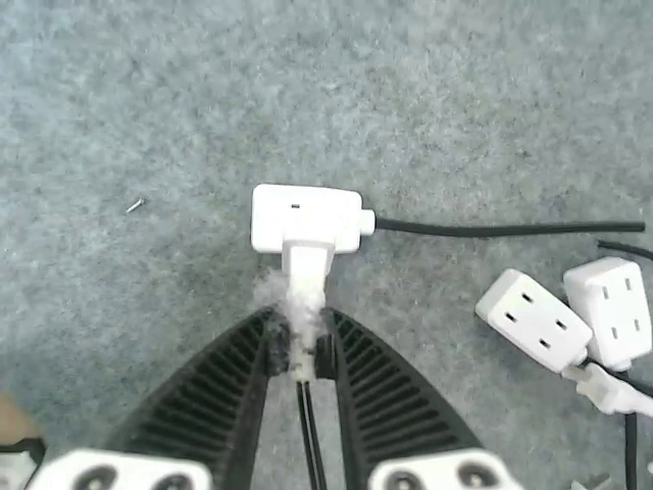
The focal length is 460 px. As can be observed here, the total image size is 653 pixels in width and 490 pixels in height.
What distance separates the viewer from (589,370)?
0.734 ft

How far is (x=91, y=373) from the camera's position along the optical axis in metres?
0.223

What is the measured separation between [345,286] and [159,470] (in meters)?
0.160

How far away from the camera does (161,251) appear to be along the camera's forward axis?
22.0 centimetres

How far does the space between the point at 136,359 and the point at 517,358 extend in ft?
0.629

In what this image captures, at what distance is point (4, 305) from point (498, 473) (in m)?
0.231

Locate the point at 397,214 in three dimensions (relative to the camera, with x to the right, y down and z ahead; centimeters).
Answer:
(2.9, -1.5, 22.7)

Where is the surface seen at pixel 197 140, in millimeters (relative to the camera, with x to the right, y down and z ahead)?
(-66, -49, 216)

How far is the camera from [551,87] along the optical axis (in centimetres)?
22.7

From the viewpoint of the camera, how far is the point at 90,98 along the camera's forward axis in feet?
0.690

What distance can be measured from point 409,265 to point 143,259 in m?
0.129

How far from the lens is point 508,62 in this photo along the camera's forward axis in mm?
224

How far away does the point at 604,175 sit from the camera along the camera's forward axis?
0.234 m

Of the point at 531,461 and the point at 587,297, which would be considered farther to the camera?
the point at 531,461

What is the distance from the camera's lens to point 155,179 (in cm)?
21.6

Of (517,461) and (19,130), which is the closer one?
(19,130)

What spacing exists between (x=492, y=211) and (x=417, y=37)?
0.301 feet

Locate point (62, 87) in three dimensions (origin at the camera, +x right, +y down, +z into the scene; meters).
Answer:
(-0.124, -0.072, 0.209)

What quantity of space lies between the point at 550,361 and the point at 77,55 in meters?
0.261

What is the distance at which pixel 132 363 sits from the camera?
0.736ft
